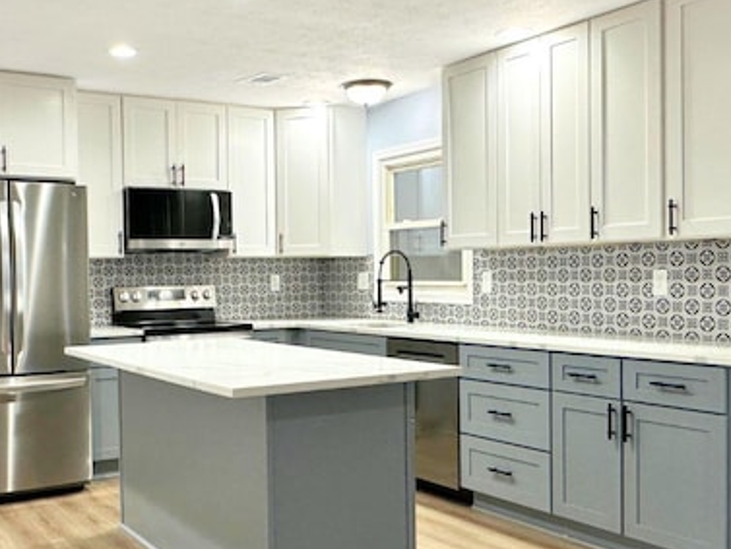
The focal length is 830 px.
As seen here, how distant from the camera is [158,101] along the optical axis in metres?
5.40

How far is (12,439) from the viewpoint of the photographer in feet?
14.5

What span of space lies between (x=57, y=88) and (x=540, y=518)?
139 inches

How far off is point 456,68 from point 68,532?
319cm

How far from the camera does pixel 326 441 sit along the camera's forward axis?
2.83 meters

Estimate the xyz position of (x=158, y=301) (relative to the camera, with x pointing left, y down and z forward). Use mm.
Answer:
(1410, 184, 5556)

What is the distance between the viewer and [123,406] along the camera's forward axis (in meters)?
3.85

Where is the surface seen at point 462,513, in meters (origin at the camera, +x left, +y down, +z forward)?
(-0.48, 1.21, 4.26)

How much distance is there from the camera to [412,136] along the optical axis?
562cm

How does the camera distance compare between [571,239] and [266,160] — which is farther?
[266,160]

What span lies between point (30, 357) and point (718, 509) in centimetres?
345

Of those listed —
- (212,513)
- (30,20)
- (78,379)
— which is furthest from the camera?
(78,379)

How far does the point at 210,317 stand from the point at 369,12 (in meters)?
2.69

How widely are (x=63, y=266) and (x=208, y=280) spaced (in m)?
1.39

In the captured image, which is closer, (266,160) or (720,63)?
(720,63)

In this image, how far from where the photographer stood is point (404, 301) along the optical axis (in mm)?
5711

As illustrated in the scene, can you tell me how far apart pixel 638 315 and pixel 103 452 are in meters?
3.12

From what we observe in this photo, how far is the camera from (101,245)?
16.8 feet

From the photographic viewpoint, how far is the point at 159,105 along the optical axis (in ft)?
17.7

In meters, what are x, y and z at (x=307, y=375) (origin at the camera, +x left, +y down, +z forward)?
(0.19, 0.33, 2.69)

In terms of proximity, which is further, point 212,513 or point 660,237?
point 660,237

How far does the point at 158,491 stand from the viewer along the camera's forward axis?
11.4 ft

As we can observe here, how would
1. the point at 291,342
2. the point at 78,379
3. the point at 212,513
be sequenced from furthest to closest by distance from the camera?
the point at 291,342, the point at 78,379, the point at 212,513
